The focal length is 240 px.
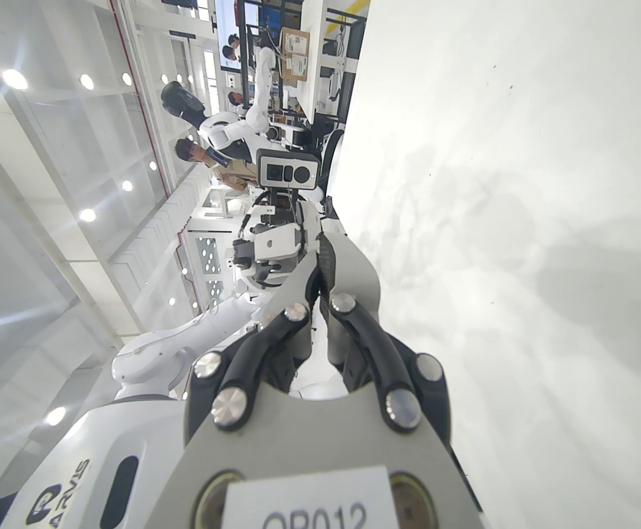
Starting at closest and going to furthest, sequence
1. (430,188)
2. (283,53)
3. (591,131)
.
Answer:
1. (591,131)
2. (430,188)
3. (283,53)

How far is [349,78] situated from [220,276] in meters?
5.04

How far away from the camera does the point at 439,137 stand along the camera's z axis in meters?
0.23

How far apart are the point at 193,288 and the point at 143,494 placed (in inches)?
243.05

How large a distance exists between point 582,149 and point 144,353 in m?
0.68

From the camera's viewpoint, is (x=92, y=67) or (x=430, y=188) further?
(x=92, y=67)

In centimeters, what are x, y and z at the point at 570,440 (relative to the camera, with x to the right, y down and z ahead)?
(14.3, 10.8, 13.1)

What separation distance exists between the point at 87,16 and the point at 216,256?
14.345 feet

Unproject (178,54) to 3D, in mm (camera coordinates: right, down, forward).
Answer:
(-2874, -3905, 4327)

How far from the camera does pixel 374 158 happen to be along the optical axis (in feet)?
1.22

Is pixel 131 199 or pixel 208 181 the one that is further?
pixel 208 181

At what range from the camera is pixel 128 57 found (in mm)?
3934

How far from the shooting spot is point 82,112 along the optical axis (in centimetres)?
339.1

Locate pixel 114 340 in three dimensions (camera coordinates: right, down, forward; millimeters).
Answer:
(-4154, 1694, 4361)

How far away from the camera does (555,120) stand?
5.50 inches

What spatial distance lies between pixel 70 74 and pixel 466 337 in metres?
5.53

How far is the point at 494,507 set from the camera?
172 mm

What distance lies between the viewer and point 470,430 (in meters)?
0.19

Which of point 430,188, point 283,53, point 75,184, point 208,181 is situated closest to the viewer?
point 430,188

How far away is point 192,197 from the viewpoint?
212.04 inches

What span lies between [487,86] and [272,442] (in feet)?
0.87

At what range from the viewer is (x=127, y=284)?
4248 millimetres

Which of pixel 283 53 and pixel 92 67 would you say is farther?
pixel 92 67
